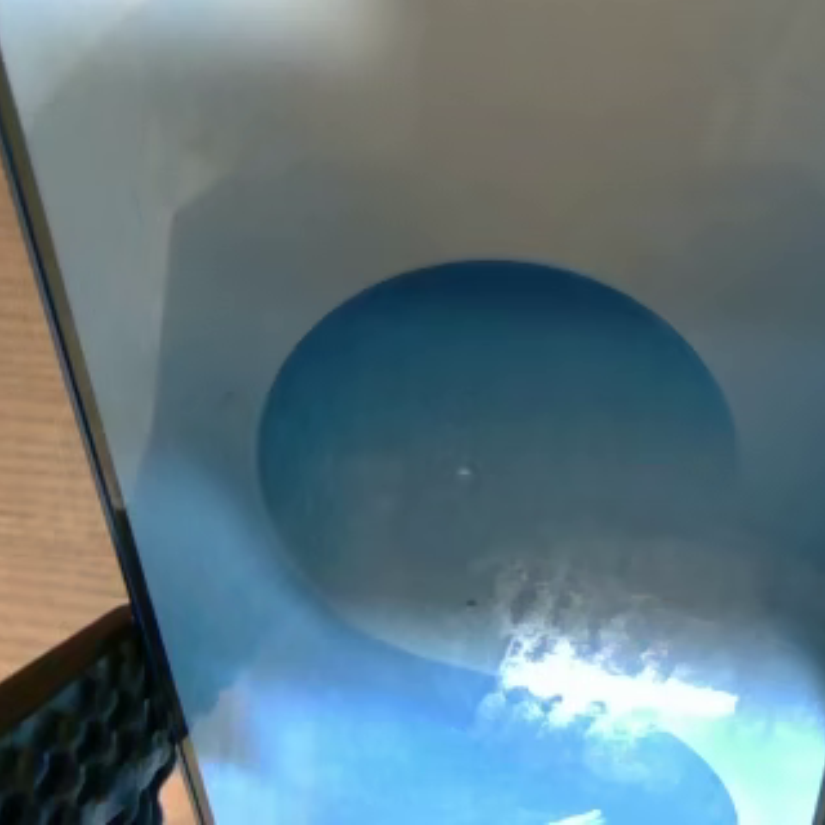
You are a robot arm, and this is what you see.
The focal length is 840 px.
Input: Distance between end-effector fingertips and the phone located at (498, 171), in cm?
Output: 5.7 cm.
